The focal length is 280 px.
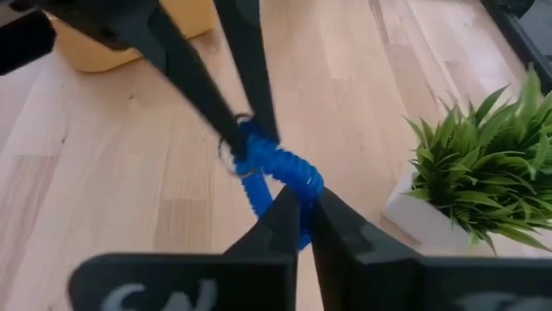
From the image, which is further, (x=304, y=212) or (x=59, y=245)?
(x=59, y=245)

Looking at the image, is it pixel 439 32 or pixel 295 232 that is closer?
pixel 295 232

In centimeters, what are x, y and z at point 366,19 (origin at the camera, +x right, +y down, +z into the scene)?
(14.5, -21.5, 44.2)

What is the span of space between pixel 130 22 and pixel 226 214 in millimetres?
197

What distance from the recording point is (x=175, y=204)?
252mm

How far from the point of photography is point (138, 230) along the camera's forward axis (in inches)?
9.28

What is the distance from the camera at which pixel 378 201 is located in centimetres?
28.7

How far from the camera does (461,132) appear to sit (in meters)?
0.195

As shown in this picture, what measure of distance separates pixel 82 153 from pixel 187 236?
128 mm

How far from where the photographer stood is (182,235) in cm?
24.0

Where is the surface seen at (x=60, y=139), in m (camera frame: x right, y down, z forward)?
(-0.203, -0.015, 0.263)

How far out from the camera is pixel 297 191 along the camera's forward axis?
0.096 metres

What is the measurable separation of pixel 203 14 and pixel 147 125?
0.496ft

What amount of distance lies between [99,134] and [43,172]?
5.5 cm

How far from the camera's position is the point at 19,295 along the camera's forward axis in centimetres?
20.1

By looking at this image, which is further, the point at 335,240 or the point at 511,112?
the point at 511,112

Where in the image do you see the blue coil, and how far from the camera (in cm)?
(252, 141), 9.6 cm

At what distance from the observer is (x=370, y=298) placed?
0.051 meters
